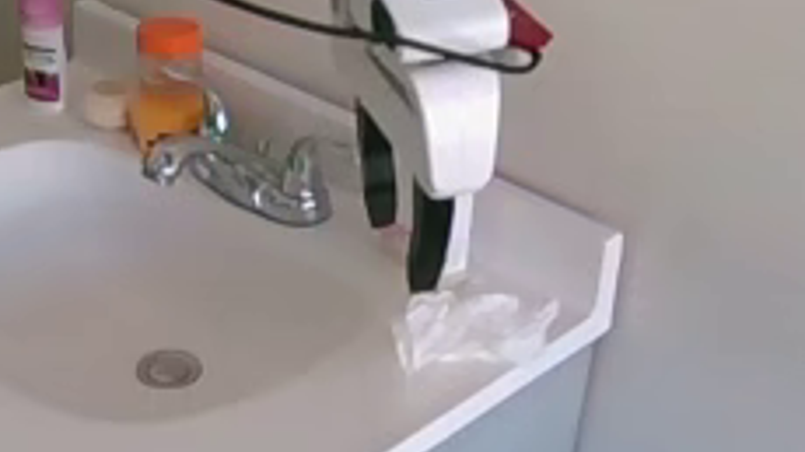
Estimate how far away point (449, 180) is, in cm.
76.2
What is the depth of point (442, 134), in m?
0.747
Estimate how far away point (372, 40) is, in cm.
79.2
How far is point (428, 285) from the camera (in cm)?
86.6
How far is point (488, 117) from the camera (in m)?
0.749
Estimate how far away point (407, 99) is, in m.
0.779
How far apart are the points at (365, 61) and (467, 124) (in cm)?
12.4
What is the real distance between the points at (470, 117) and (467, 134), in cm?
1.0
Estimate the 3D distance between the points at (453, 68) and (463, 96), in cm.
1.6
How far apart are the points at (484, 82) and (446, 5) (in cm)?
4.6
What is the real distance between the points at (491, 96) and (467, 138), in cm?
2.6
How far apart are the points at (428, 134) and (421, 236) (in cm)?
10.0
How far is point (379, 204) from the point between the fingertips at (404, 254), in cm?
4.4
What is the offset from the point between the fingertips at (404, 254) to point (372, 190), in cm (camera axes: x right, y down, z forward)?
-2.0, -4.4, 1.3
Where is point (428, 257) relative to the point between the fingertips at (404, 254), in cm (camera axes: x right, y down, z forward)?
1.1, 0.7, -5.7
